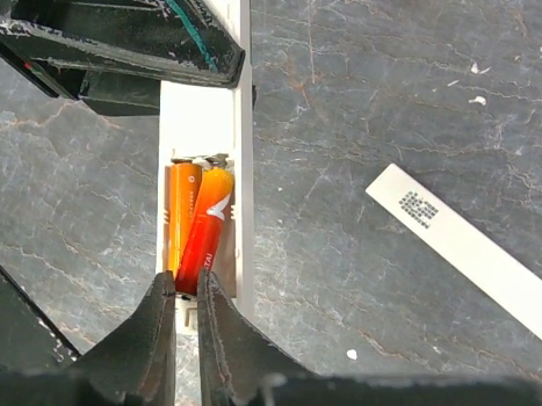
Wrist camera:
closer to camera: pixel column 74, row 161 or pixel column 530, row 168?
pixel column 530, row 168
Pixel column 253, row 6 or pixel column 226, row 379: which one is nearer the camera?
pixel column 226, row 379
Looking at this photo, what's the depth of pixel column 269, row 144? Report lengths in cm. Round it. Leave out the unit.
42
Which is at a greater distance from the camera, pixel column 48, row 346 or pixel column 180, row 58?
pixel column 48, row 346
